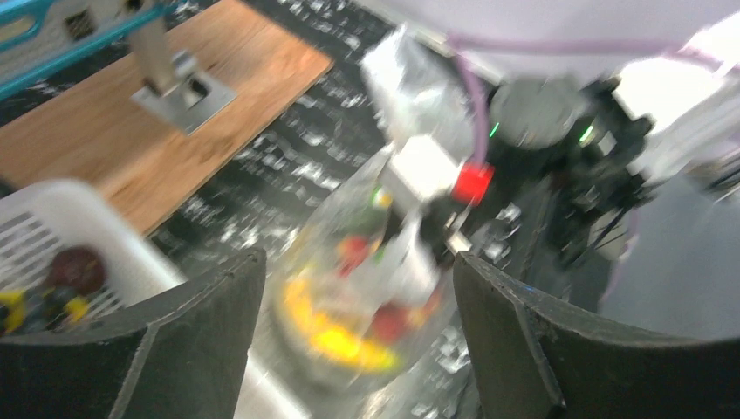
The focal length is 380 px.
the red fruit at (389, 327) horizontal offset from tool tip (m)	0.030 right
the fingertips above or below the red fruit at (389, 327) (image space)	above
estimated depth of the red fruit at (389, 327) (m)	0.397
